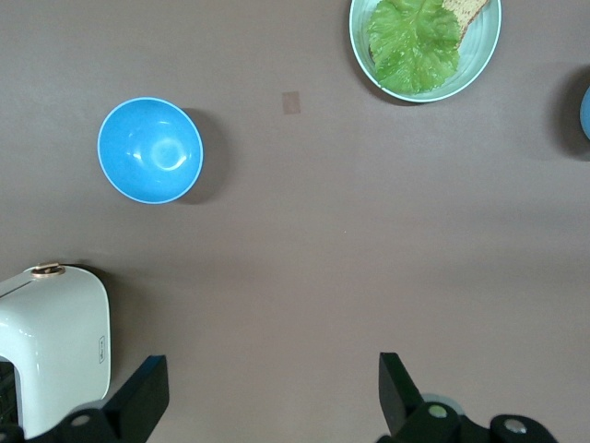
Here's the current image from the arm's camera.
What's the z-distance of the spot at x=248, y=198 from the camera?
A: 528 mm B: 208 mm C: 331 mm
A: 528 mm
What's the distance to the spot at x=364, y=251 from the camera position?
A: 920 mm B: 546 mm C: 1552 mm
B: 546 mm
Is the spot at x=356, y=257 less than 700 mm out from the lens?
A: Yes B: No
A: Yes
The spot at x=550, y=345 is it farther from camera than the spot at x=134, y=50?
A: Yes B: No
A: Yes
Would the spot at x=94, y=135 be more than 300 mm from the camera in this shot?
A: Yes B: No
A: Yes
need distance the spot at x=248, y=198 to the spot at x=356, y=257
A: 94 mm B: 47 mm C: 369 mm D: 186 mm
D: 186 mm
Guess how far the spot at x=244, y=219 is from the lens.
A: 359 mm B: 534 mm C: 242 mm D: 163 mm
B: 534 mm
